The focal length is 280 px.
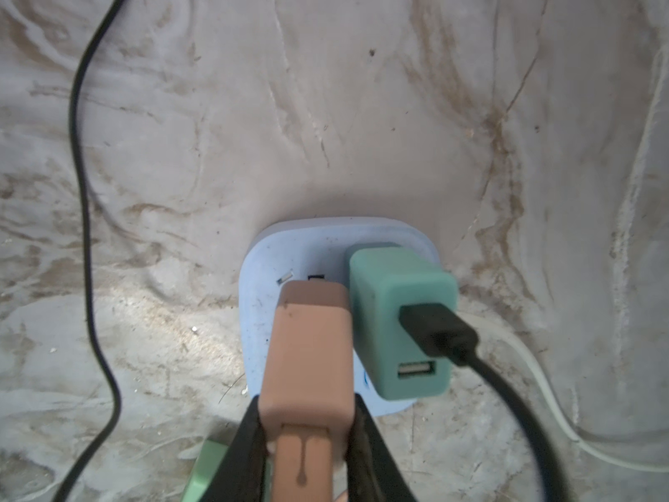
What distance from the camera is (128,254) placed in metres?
0.14

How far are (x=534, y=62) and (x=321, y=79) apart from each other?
0.362ft

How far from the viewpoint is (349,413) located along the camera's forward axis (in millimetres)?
72

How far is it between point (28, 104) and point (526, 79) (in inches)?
9.53

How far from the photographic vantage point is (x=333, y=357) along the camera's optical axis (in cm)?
8.1

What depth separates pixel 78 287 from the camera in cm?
13.7

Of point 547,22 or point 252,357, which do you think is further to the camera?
point 547,22

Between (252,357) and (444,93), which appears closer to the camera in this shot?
(252,357)

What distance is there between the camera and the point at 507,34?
14.8cm

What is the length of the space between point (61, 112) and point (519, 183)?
0.24 meters

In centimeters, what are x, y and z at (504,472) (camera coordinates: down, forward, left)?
(15.2, 22.1, -12.4)

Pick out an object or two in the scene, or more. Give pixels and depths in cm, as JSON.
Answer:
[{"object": "pink adapter", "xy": [305, 347], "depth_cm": 8.2}, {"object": "teal adapter", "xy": [393, 323], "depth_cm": 9.3}]

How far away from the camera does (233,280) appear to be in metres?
0.15

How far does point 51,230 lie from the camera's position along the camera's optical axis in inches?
5.05

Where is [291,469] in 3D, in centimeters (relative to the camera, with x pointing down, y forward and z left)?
(4.7, 6.4, 1.0)

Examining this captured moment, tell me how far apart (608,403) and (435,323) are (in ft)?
0.75

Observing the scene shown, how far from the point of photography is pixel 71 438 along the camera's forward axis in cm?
15.6

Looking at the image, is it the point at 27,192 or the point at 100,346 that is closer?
the point at 27,192
